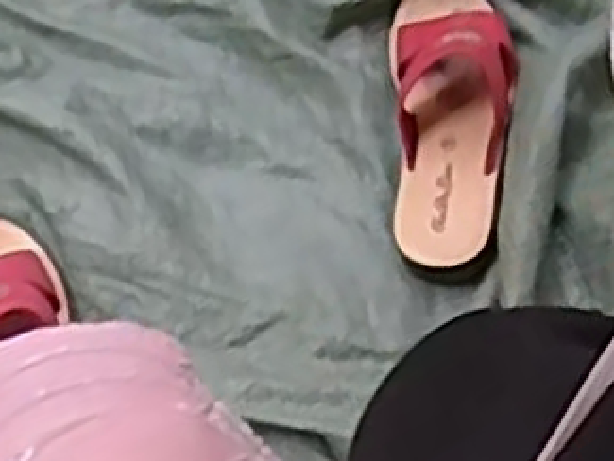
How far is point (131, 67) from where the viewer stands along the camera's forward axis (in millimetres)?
938

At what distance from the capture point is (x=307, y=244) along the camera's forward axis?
34.68 inches

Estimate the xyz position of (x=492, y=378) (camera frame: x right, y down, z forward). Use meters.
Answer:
(0.055, 0.044, 0.379)

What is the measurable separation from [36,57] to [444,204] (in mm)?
316

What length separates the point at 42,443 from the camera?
1.069ft

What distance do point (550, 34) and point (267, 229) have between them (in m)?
0.248

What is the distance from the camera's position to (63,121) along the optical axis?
890 millimetres

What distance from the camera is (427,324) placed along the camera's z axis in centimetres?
84.3

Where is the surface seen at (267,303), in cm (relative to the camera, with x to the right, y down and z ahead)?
(-2.6, 4.8, 86.4)

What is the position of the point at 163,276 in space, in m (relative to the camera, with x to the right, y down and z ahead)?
(-0.092, 0.029, 0.855)

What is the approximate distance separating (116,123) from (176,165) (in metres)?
0.051

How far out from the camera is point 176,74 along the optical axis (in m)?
0.932

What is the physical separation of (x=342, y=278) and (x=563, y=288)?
148mm

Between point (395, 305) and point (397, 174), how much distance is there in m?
0.090

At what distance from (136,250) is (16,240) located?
0.080m

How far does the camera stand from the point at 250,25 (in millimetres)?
923

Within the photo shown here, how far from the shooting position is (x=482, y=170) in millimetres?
859

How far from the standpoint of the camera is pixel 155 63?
3.074 ft
